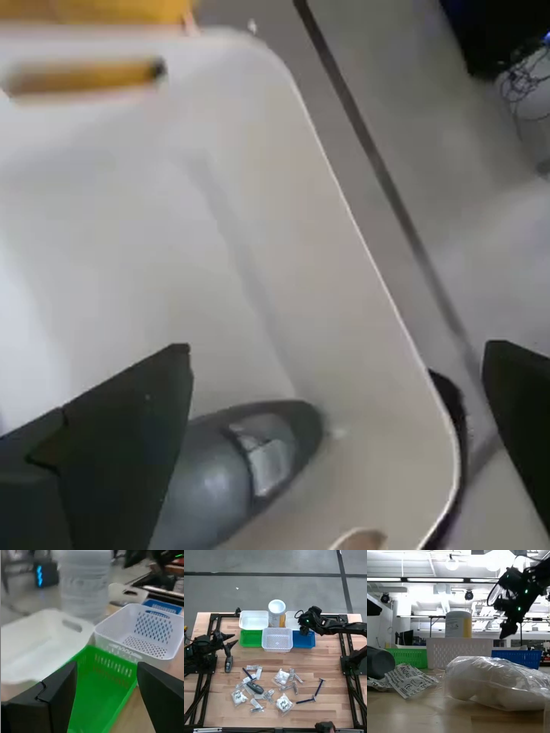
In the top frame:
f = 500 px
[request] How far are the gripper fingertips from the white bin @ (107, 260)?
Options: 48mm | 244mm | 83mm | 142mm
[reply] 142mm
